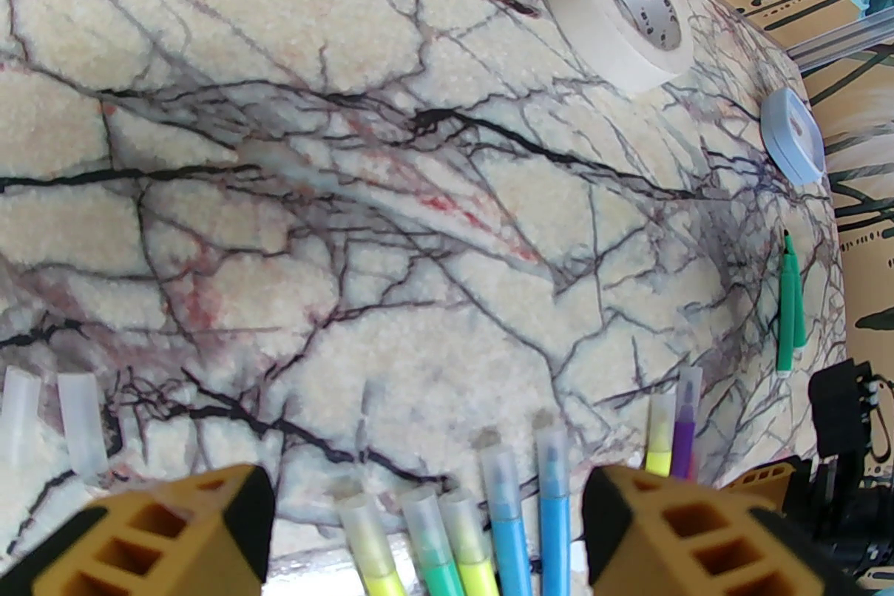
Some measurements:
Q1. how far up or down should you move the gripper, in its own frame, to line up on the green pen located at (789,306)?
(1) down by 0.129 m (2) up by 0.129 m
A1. 1

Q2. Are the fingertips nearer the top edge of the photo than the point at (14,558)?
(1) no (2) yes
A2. 2

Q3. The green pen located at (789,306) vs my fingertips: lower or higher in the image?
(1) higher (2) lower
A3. 1

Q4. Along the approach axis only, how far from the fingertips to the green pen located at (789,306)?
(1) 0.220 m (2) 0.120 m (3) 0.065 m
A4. 1

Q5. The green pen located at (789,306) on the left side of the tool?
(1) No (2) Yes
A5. 1

